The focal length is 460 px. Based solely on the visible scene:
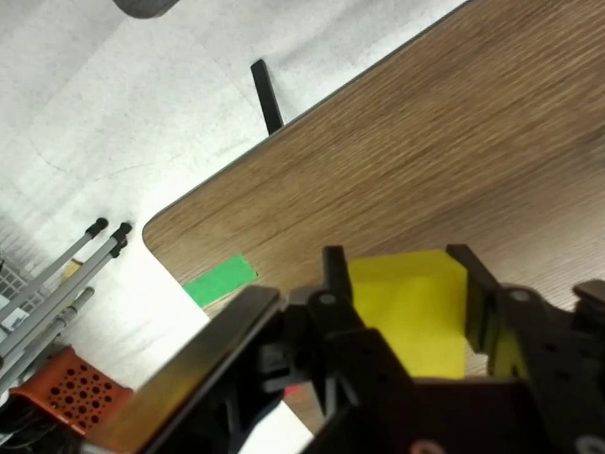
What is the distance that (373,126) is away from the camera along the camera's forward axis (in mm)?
298

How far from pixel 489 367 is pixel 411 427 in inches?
2.84

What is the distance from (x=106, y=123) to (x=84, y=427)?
30.93 inches

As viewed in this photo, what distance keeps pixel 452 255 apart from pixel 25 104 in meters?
1.176

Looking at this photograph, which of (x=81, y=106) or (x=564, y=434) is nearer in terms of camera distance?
(x=564, y=434)

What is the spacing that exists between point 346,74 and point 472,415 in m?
0.938

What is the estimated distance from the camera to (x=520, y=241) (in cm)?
31.8

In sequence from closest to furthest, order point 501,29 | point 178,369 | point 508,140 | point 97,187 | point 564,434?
point 564,434
point 178,369
point 501,29
point 508,140
point 97,187

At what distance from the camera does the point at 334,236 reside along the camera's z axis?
335 mm

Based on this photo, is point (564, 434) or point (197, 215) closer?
point (564, 434)

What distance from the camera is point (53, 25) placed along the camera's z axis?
0.988 metres

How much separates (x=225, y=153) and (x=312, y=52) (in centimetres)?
29.5

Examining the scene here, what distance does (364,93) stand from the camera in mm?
289

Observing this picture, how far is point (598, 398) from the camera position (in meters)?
0.078

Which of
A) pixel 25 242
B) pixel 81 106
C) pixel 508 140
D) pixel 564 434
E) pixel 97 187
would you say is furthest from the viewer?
pixel 25 242

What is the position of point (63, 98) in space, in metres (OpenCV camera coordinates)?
(-0.535, -0.289, 1.054)

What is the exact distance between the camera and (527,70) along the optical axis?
0.272 m

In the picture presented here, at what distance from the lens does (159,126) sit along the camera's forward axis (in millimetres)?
1051

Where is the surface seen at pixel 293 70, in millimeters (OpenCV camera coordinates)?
(-19, -325, 964)

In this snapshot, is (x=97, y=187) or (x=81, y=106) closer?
(x=81, y=106)

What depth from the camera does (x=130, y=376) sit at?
1391 mm

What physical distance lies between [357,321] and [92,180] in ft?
3.776

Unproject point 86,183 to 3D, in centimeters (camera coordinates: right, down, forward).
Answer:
(-52.4, -10.5, 113.9)
